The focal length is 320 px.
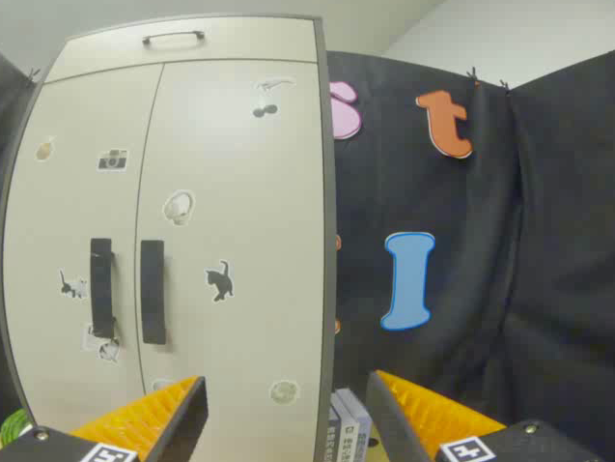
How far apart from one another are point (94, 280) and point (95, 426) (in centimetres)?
35.1

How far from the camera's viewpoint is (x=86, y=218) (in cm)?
38.9

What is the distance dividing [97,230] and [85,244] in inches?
1.23

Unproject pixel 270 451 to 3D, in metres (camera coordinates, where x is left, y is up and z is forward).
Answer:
(0.049, -0.383, 0.361)

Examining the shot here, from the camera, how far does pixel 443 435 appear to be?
0.081m

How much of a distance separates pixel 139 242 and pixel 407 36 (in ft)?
6.773

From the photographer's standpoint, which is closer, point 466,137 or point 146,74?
point 146,74

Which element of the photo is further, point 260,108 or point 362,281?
point 362,281

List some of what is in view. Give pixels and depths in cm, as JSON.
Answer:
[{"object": "pale grey double-door shoe cabinet", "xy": [213, 186], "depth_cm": 40.6}]

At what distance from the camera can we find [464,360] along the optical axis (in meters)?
0.794

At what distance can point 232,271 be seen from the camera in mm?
393

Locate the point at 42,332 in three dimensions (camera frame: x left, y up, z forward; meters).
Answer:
(0.430, -0.180, 0.343)

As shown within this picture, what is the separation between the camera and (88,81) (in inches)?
16.28

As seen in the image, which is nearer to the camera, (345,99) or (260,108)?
(260,108)

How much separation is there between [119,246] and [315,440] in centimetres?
44.5

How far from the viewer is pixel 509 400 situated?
2.262ft

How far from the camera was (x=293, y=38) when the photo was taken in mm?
484

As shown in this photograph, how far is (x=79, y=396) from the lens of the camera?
1.131 feet
